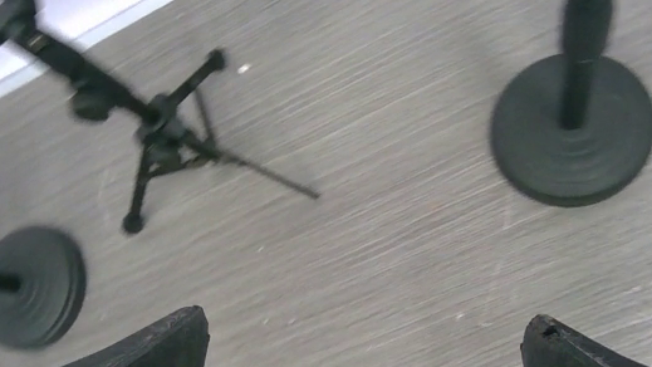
### Left or right: which way must the jaws travel to line up with the round-base stand at column 569, row 169? Tell me briefly.
Right, judging by the image.

### What is the depth value of the small tripod at column 166, row 137? Tell me briefly.
The camera is 371 millimeters from the small tripod at column 166, row 137.

### After going 100 millimeters forward, am I still short of the round-base stand at column 569, row 169? Answer yes or no.
Yes

### If the gripper were to line up with the small tripod at column 166, row 137, would it shift left or right? Tell me briefly.
For the small tripod at column 166, row 137, it's left.

